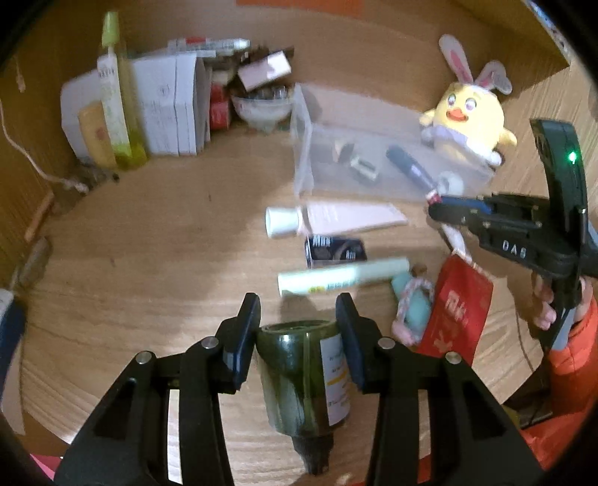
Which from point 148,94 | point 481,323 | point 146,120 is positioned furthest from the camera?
point 146,120

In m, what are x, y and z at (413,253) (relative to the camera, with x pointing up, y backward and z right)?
(-0.012, -0.203, 0.111)

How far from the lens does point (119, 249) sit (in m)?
0.16

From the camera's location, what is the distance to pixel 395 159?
7.91 inches

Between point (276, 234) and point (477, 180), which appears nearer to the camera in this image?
point (276, 234)

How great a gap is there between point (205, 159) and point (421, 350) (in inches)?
11.62

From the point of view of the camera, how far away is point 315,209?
0.20 meters

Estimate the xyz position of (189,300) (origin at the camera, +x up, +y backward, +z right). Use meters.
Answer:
(-0.042, -0.148, -0.078)

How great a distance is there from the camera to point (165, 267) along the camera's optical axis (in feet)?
0.53

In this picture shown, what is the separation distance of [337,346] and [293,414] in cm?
3.6

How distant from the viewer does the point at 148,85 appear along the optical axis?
7.02 inches

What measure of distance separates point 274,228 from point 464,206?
167 mm

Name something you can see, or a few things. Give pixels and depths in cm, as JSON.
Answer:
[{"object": "red packet", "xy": [458, 310], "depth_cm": 14.3}, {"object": "dark green bottle", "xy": [305, 378], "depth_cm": 7.9}]

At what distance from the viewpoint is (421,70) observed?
1.029ft

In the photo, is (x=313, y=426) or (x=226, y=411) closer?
(x=313, y=426)

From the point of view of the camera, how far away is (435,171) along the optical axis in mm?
212

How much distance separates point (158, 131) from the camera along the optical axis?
0.23 metres

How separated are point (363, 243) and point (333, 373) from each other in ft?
0.43
